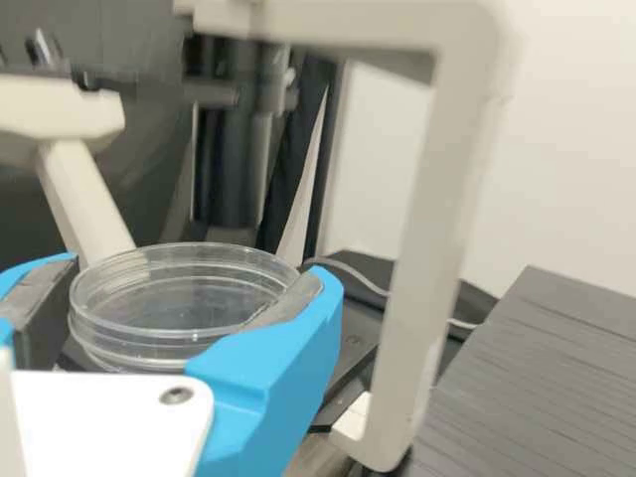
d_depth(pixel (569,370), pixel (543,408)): 6.1 cm
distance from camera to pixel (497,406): 32.0 cm
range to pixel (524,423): 30.6 cm
